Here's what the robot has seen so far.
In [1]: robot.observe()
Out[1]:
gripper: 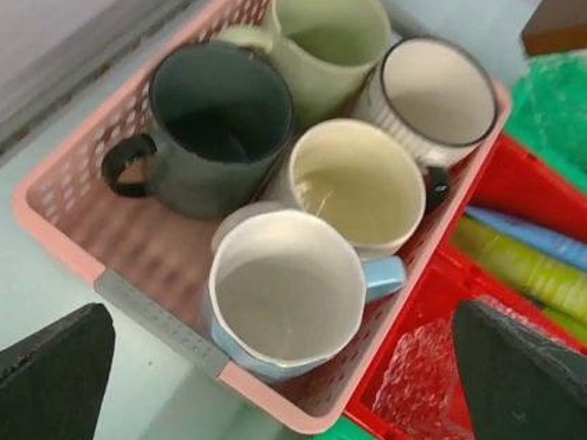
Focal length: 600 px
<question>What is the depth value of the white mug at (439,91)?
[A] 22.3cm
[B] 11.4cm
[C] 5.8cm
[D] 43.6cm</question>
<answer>[D]</answer>
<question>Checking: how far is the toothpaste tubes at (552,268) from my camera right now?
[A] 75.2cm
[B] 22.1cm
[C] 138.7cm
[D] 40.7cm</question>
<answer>[D]</answer>
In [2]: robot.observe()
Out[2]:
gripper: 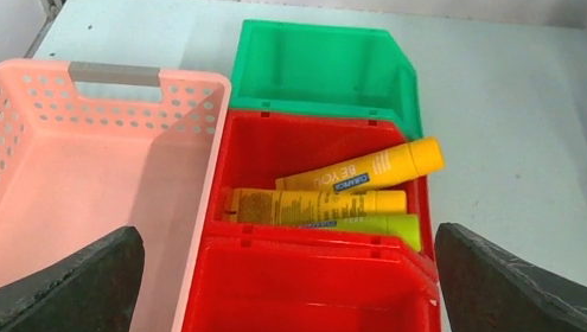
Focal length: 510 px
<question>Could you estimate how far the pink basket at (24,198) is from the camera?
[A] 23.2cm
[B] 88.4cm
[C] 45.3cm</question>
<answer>[C]</answer>
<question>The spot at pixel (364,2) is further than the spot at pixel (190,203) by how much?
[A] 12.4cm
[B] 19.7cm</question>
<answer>[B]</answer>
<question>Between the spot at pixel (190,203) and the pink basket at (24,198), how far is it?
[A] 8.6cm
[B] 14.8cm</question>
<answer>[B]</answer>
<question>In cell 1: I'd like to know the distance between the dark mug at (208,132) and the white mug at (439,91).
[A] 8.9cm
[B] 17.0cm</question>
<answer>[B]</answer>
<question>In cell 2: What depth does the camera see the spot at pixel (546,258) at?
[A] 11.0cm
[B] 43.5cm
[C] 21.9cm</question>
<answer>[B]</answer>
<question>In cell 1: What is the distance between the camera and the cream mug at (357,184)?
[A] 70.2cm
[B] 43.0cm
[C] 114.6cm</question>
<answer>[B]</answer>
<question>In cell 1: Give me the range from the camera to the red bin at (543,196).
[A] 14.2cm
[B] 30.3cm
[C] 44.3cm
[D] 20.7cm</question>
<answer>[C]</answer>
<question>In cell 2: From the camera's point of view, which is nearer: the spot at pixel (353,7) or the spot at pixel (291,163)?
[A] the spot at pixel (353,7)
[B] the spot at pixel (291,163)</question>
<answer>[B]</answer>
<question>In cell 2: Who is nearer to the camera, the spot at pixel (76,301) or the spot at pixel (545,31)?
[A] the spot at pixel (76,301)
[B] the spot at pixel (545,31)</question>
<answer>[A]</answer>
